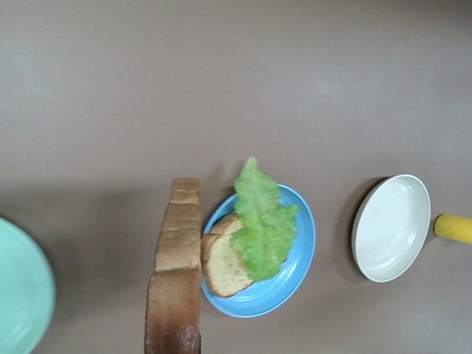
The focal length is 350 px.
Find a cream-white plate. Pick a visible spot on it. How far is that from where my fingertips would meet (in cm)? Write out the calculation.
Where the fingertips would meet: pixel (174, 353), depth ≈ 16.4 cm
Cream-white plate: pixel (393, 216), depth ≈ 64.5 cm
Forward = object depth - fingertip depth = 64.5 - 16.4 = 48.1 cm
Right of the fingertips ≈ 37.6 cm
Down from the fingertips ≈ -7.0 cm
Distance = sqrt(forward^2 + right^2 + down^2) = sqrt(48.1^2 + 37.6^2 + (-7.0)^2) = 61.5 cm
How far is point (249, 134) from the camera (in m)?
0.474
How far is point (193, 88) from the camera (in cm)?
42.5
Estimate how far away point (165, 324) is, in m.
0.118
